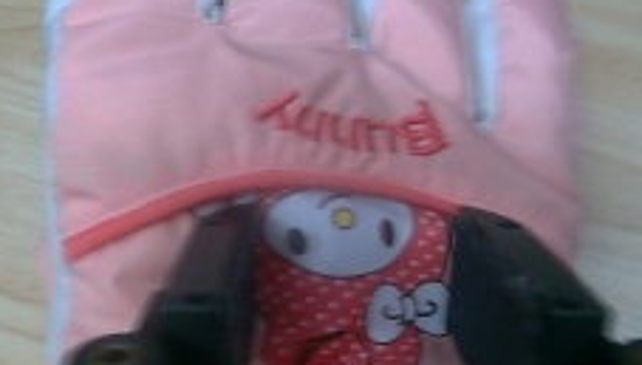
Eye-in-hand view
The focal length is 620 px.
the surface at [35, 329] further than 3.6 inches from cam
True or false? true
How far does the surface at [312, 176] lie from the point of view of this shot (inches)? Somewhere near 4.1 inches.
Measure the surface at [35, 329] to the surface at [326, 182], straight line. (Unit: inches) I'd say 2.9 inches.
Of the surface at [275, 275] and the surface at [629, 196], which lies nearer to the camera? The surface at [275, 275] is nearer.
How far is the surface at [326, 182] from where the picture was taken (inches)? I'd say 4.1 inches.
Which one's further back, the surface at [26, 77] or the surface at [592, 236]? The surface at [26, 77].
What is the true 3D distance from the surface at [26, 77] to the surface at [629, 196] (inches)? Straight line: 6.0 inches.
